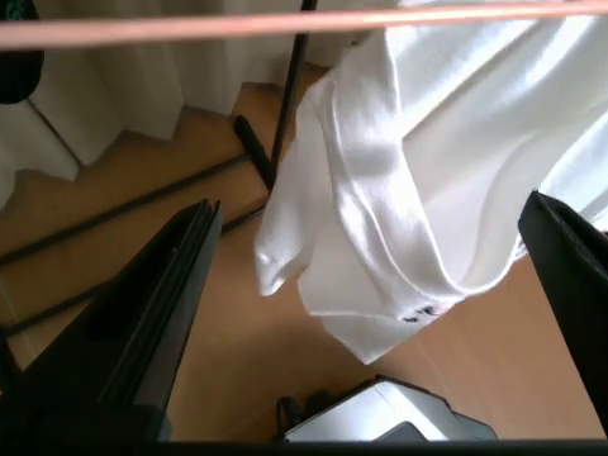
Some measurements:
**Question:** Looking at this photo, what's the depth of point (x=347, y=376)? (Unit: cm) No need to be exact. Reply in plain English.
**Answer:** Looking through the camera, point (x=347, y=376) is about 107 centimeters away.

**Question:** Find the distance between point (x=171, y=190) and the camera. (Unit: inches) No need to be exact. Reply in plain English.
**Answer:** In this image, the depth of point (x=171, y=190) is roughly 45 inches.

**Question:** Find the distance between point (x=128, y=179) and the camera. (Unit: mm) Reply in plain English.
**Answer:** The camera sees point (x=128, y=179) at a depth of 1133 millimeters.

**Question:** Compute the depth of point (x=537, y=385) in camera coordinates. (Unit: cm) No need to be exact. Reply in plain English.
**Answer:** Seen from the camera, point (x=537, y=385) lies at a depth of 113 centimeters.

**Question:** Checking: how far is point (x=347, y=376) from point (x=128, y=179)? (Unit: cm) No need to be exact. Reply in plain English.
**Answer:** Between point (x=347, y=376) and point (x=128, y=179), the distance is 78 centimeters.

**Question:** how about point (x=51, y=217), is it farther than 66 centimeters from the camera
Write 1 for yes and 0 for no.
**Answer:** 1

